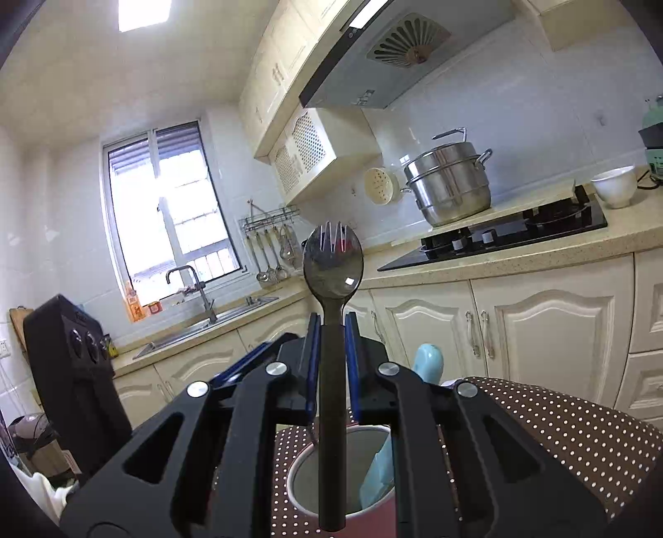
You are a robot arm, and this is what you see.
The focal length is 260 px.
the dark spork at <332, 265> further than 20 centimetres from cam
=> No
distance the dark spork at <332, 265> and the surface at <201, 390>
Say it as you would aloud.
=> Nine centimetres
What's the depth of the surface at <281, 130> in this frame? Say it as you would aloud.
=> One hundred fifty-three centimetres
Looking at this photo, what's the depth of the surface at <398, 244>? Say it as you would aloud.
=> One hundred forty-three centimetres
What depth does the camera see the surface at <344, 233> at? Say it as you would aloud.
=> Fourteen centimetres
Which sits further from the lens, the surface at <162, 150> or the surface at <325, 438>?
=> The surface at <162, 150>
